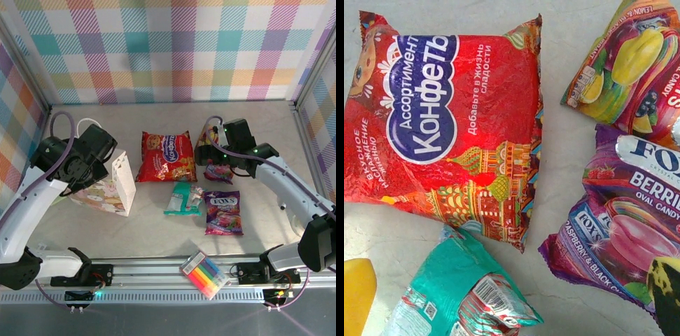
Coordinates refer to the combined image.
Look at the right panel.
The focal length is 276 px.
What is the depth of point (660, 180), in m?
0.212
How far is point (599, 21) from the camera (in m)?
0.300
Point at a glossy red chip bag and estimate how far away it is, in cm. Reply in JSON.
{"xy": [447, 133], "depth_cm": 24.1}
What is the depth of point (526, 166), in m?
0.254
